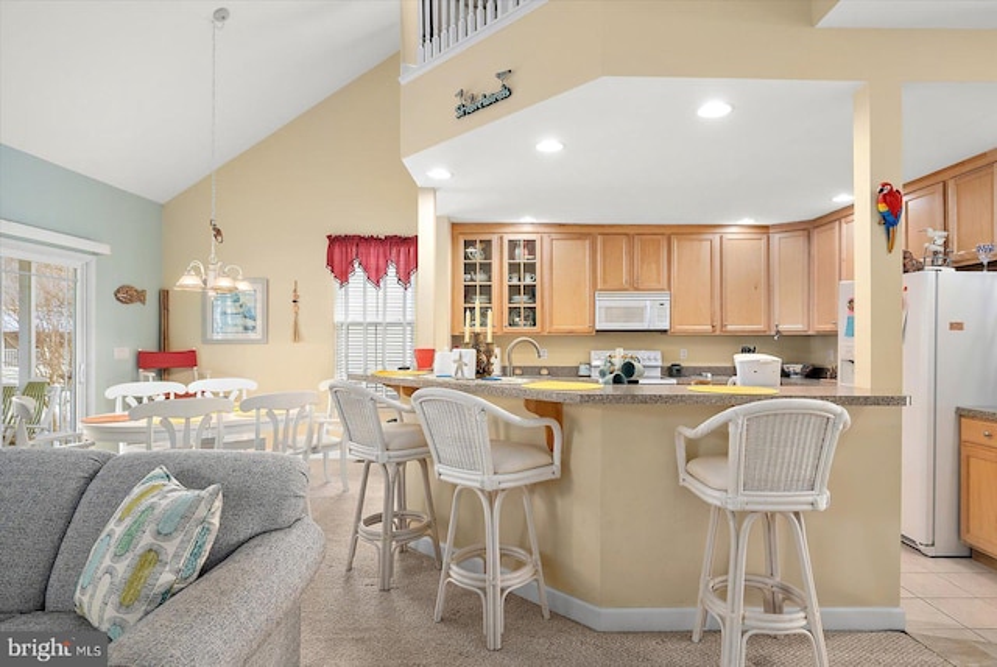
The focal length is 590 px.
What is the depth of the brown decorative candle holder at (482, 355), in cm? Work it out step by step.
Endpoints: (479, 333), (486, 377)
True span ≈ 24.8 cm
Span in the image = √((486 - 479)² + (377 - 333)²) = 45 px
Distance = focal length × true span / span in the image = 590 × 24.8 / 45 = 325.2 cm
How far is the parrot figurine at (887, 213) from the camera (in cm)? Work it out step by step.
Endpoints: (893, 185), (887, 251)
True span ≈ 27.9 cm
Span in the image = √((893 - 887)² + (251 - 185)²) = 66 px
Distance = focal length × true span / span in the image = 590 × 27.9 / 66 = 249.4 cm
